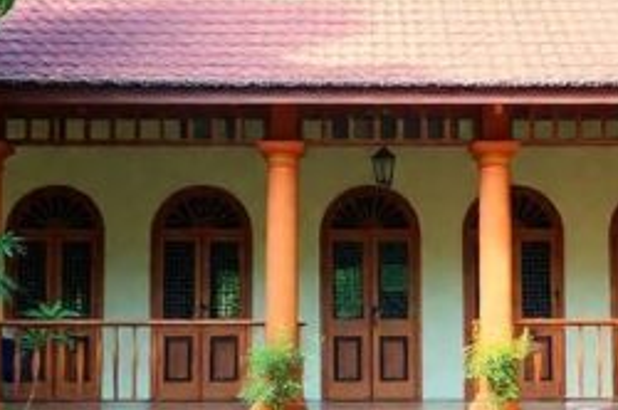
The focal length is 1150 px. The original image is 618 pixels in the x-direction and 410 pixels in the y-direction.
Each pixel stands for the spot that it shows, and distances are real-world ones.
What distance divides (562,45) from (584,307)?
3242mm

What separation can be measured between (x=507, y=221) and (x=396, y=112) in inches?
58.7

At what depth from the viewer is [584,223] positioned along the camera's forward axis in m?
13.2

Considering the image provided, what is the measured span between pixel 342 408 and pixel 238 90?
3539 mm

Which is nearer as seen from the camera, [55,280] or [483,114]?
[483,114]

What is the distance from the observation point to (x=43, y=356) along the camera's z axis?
40.2 ft

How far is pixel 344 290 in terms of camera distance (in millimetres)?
13171

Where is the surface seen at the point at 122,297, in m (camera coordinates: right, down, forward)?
(-2.11, 1.06, 13.18)

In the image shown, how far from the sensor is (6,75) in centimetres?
1063

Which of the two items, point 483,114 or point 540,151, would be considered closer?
point 483,114

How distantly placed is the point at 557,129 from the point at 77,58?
4742 mm

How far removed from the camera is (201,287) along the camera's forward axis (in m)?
13.2

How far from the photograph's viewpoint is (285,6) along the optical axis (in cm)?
1312

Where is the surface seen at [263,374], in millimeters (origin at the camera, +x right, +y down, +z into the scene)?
(-393, 1471, 9985)

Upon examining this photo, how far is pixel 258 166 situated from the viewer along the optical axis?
1334 cm

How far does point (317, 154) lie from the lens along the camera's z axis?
43.6ft

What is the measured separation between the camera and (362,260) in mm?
13239

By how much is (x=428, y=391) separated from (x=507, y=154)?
3.37m

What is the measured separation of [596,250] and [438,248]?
71.9 inches

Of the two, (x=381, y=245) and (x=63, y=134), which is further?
(x=381, y=245)

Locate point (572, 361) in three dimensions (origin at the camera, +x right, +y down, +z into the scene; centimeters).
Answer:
(291, 174, 1254)
